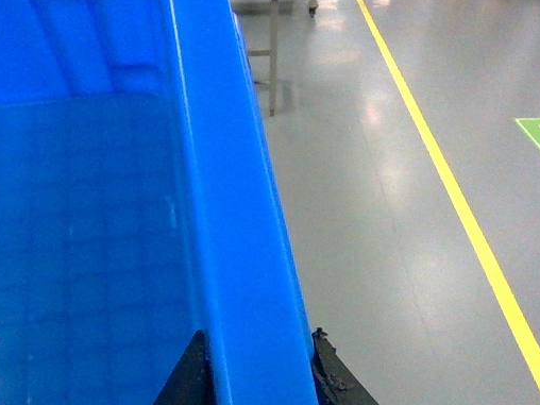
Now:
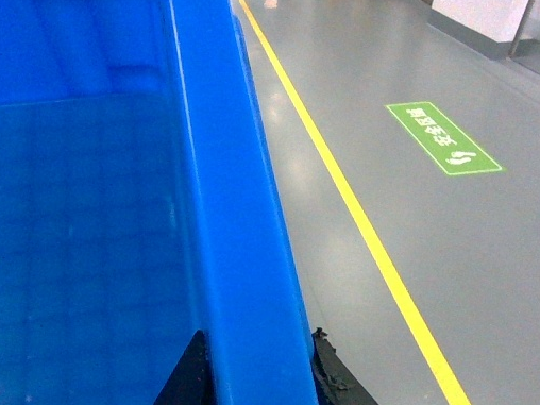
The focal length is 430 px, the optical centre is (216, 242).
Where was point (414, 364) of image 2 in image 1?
[526, 392]
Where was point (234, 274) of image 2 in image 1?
moved
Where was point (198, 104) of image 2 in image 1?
moved
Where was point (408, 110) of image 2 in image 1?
[538, 120]
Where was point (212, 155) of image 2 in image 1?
moved
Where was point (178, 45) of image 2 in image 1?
moved
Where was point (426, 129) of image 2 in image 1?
out of view
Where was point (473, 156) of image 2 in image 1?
out of view
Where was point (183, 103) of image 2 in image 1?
moved
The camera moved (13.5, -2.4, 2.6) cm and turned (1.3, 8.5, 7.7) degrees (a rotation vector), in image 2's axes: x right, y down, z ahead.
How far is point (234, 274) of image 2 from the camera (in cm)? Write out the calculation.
In image 1: it moved, so can't triangulate
Depth ~ 7.7 cm
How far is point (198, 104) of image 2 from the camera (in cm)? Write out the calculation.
In image 1: it moved, so can't triangulate
Depth ~ 8.8 cm
